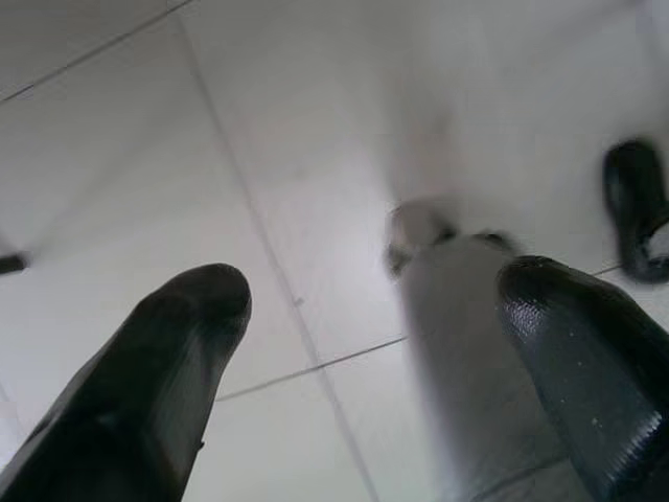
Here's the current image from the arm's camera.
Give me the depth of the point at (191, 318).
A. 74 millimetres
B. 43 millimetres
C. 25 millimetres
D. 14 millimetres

A.

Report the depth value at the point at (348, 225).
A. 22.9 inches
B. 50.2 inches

A.

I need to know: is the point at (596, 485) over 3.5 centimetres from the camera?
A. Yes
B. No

A.

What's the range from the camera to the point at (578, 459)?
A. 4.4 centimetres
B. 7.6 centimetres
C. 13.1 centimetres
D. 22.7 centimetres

B.

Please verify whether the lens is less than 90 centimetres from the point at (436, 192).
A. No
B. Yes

B.

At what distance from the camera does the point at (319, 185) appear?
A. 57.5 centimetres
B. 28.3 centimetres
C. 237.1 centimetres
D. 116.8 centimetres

A.

